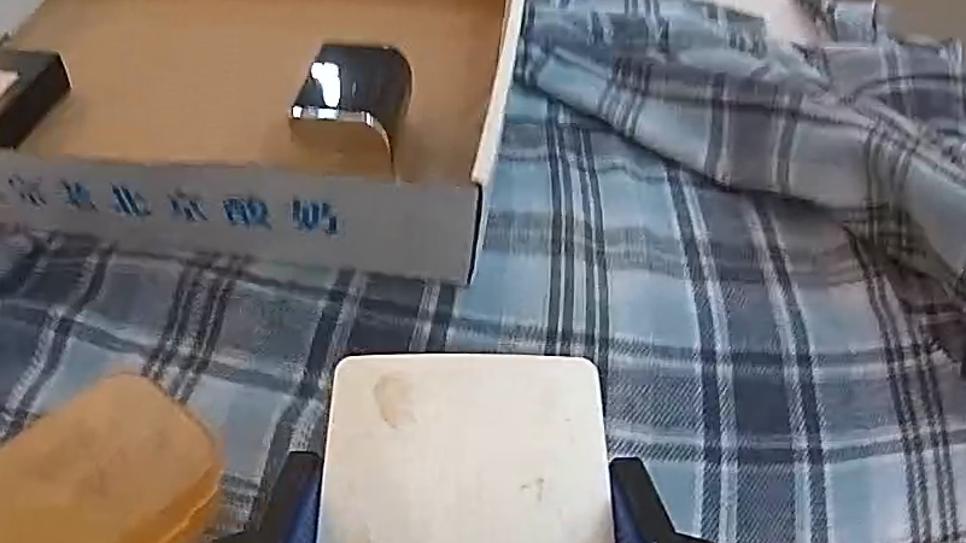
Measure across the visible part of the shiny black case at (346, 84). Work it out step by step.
Actual span ~ 3.3 cm
Endpoints: (307, 71), (408, 106)
Span in pixels = sqrt((408 - 307)**2 + (106 - 71)**2) = 107 px
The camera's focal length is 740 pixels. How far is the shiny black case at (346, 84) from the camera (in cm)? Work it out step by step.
Depth = focal length * actual span / span in pixels = 740 * 3.3 / 107 = 22.8 cm
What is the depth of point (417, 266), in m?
0.201
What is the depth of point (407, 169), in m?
0.234
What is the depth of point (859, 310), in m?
0.204
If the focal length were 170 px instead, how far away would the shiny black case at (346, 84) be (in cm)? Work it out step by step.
Depth = focal length * actual span / span in pixels = 170 * 3.3 / 107 = 5.2 cm
